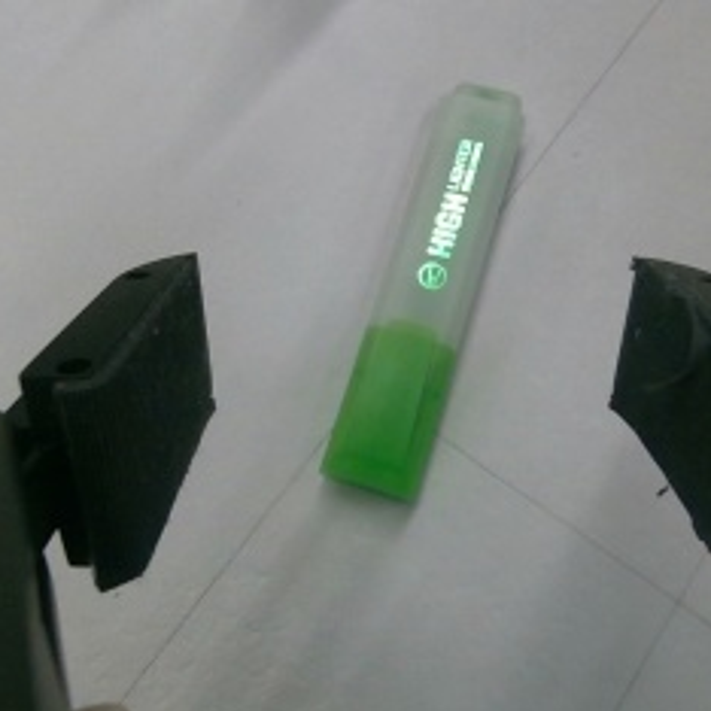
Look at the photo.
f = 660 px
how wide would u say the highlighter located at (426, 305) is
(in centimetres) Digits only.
2.5
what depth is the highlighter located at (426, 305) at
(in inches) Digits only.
6.7
